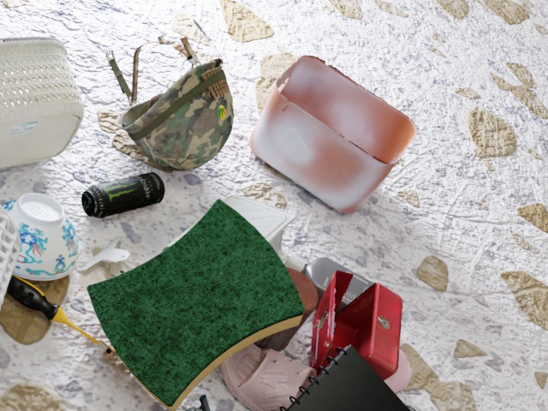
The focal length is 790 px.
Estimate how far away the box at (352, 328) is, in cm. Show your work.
Edges: (381, 284), (381, 379)
Actual size: about 14.3 cm
Size in pixels = 379 - 284 = 95 px
Distance from the camera = focal length * actual size / size in pixels = 790 * 14.3 / 95 = 118.9 cm
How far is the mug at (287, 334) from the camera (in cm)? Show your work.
Edges: (304, 273), (272, 349)
Actual size: about 12.6 cm
Size in pixels = sqrt((304 - 272)^2 + (349 - 273)^2) = 82 px
Distance from the camera = focal length * actual size / size in pixels = 790 * 12.6 / 82 = 121.4 cm
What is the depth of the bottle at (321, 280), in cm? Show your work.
Edges: (287, 257), (358, 296)
Actual size: about 13.4 cm
Size in pixels = sqrt((358 - 287)^2 + (296 - 257)^2) = 81 px
Distance from the camera = focal length * actual size / size in pixels = 790 * 13.4 / 81 = 130.7 cm
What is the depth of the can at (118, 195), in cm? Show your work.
Edges: (81, 205), (164, 184)
Actual size: about 13.5 cm
Size in pixels = sqrt((164 - 81)^2 + (205 - 184)^2) = 86 px
Distance from the camera = focal length * actual size / size in pixels = 790 * 13.5 / 86 = 124.0 cm
